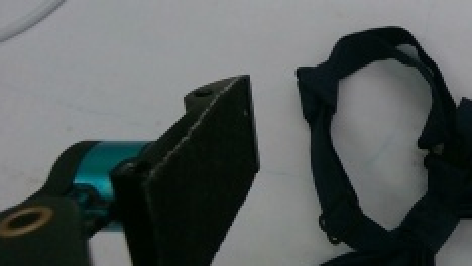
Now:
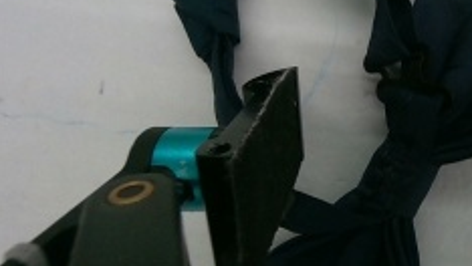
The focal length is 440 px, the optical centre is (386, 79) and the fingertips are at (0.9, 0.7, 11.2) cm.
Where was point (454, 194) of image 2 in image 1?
[466, 247]
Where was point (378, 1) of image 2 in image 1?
[434, 100]
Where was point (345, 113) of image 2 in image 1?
[398, 175]
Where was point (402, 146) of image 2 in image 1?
[436, 199]
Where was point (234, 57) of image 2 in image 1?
[331, 123]
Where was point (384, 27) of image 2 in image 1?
[436, 118]
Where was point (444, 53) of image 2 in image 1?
out of view
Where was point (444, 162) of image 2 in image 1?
[463, 216]
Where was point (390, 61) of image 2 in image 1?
[436, 142]
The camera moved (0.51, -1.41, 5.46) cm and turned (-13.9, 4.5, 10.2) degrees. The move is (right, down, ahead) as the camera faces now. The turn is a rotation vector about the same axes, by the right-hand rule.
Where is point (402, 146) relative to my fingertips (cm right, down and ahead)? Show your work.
Same point in image 1: (436, 199)
Lens distortion: small
Without the rotation = (436, 199) rotated by (13.9, -4.5, -10.2) degrees = (411, 82)
Shift in y = 82 - 146 = -64 px
Pixels from centre = 82 - 79 = 3 px
Depth = (focal length * move down - pixels from centre * move ahead) / shift = (440 * (-1.41) - 3 * 5.46) / (-64) = (-620.4 - 16.38) / (-64) = -636.78 / (-64) = 9.9 cm
Right of the camera = (x - centre x) * depth / focal length = (402 - 386) * 9.9 / 440 = 0.4 cm
Down from the camera = (y - centre y) * depth / focal length = (146 - 79) * 9.9 / 440 = 1.5 cm
From the fingertips = (right, down, depth) - fingertips = (0.4, 1.5, 9.9) - (0.9, 0.7, 11.2) = (-0.5, 0.8, -1.3) cm
If I closed now, would that point be between the fingertips? yes
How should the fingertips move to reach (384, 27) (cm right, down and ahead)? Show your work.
Same point in image 1: (436, 118)
Lens distortion: small
Without the rotation = (436, 118) rotated by (13.9, -4.5, -10.2) degrees = (398, 5)
Shift in y = 5 - 27 = -22 px
Pixels from centre = 5 - 79 = -74 px
Depth = (focal length * move down - pixels from centre * move ahead) / shift = (440 * (-1.41) - (-74) * 5.46) / (-22) = (-620.4 - (-404.04)) / (-22) = -216.36 / (-22) = 9.8 cm
Right of the camera = (x - centre x) * depth / focal length = (384 - 386) * 9.8 / 440 = 0.0 cm
Down from the camera = (y - centre y) * depth / focal length = (27 - 79) * 9.8 / 440 = -1.2 cm
From the fingertips = (right, down, depth) - fingertips = (0.0, -1.2, 9.8) - (0.9, 0.7, 11.2) = (-0.9, -1.9, -1.4) cm
If I closed now, would that point be between the fingertips? no
